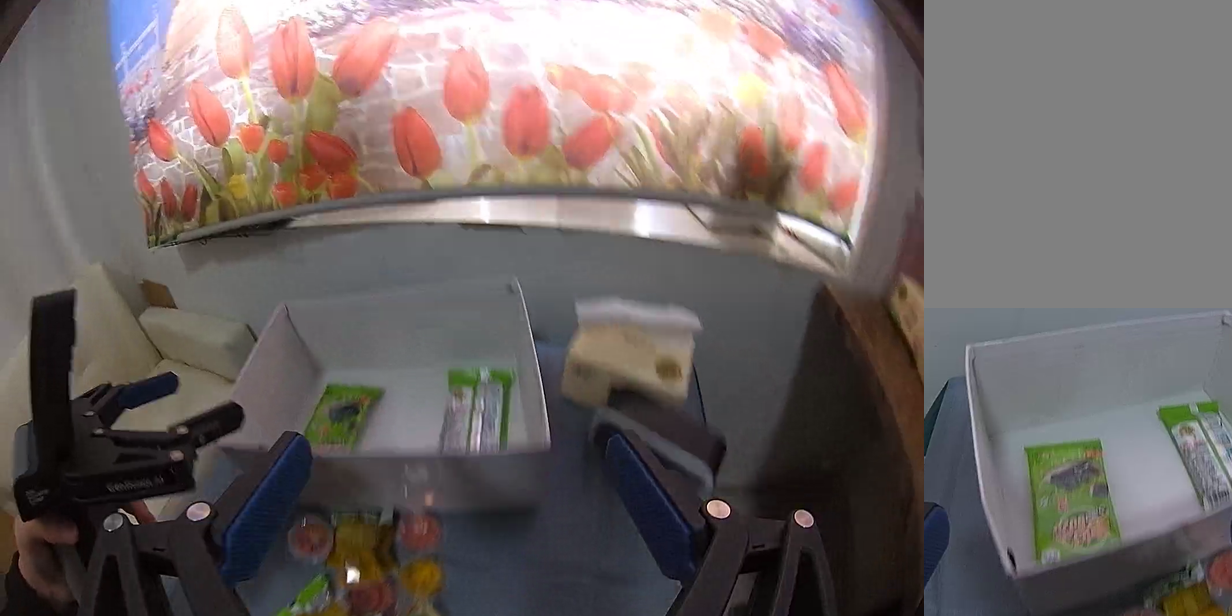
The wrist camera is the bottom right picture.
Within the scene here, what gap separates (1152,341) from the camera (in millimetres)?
332

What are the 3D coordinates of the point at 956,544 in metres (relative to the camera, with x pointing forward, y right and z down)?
(0.296, -0.111, 0.078)

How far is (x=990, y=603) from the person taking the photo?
0.871 feet

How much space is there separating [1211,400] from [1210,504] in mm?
157

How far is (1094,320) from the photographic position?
474 mm

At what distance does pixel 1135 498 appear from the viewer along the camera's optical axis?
328 mm

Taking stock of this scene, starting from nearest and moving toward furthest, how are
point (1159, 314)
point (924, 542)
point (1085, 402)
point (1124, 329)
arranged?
point (924, 542) → point (1124, 329) → point (1085, 402) → point (1159, 314)

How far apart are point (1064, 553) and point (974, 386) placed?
0.517 feet

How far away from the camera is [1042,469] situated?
1.077 ft

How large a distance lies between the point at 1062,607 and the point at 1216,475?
0.659 feet

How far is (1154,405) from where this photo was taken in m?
0.402

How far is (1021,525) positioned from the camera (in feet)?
1.009

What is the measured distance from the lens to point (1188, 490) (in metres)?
0.332

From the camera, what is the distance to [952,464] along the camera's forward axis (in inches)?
13.75

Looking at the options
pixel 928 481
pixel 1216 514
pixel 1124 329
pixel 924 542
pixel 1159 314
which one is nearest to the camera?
pixel 924 542

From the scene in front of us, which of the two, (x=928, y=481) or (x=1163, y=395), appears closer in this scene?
(x=928, y=481)

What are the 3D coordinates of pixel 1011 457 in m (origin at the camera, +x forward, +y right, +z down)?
(0.355, -0.069, -0.003)

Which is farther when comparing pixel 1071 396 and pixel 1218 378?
pixel 1218 378

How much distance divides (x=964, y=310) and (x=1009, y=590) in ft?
1.279

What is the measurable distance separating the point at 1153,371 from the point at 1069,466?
0.466 ft

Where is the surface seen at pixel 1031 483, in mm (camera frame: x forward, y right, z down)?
(318, -44, 21)

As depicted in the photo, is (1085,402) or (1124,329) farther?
(1085,402)

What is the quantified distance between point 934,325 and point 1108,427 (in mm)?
320
